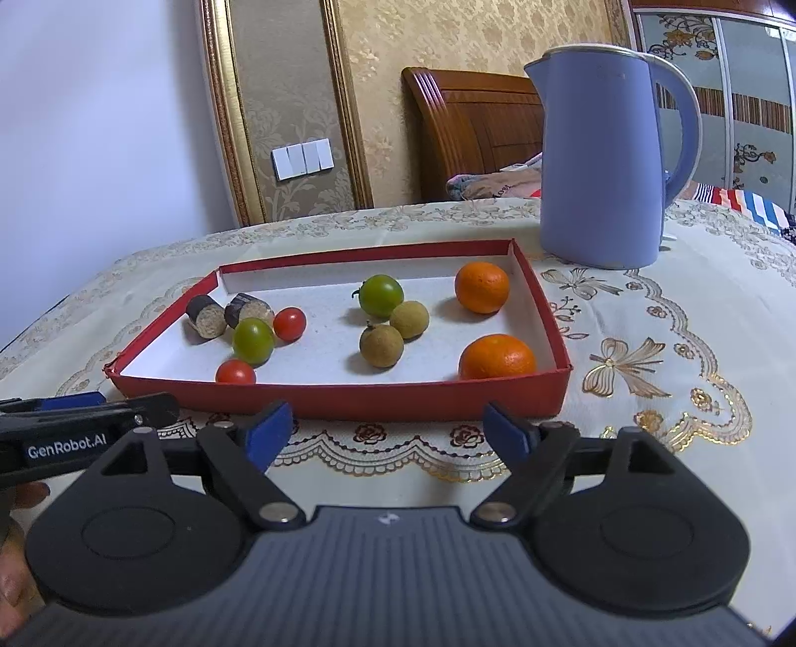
With the gripper opened to 6 centimeters, will the tan fruit at (x=379, y=342) fit between the fingers? yes
Judging by the image, how wide do you think the small red tomato at (x=291, y=322) is in cm? Leave out the unit. 2.8
Depth to the tall lilac kettle at (x=606, y=187), please. Answer in cm. Leave out the unit. 30.4
Find the distance between the small red tomato at (x=291, y=322) and the green fruit at (x=379, y=293). Answer in cm. Leave out the unit. 7.3
